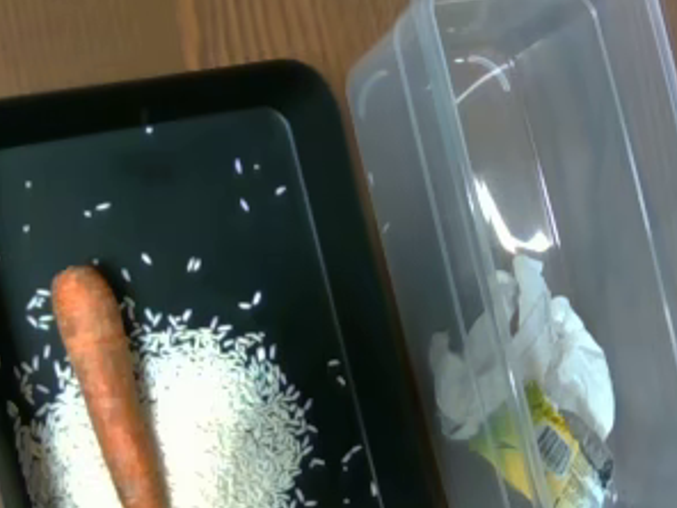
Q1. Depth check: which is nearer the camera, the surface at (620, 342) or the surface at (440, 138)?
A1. the surface at (440, 138)

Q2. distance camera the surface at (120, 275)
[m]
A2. 0.346 metres

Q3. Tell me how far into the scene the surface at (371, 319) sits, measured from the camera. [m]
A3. 0.379 metres

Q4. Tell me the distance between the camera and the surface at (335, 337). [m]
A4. 0.388 metres

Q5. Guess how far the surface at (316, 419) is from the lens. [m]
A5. 0.378 metres

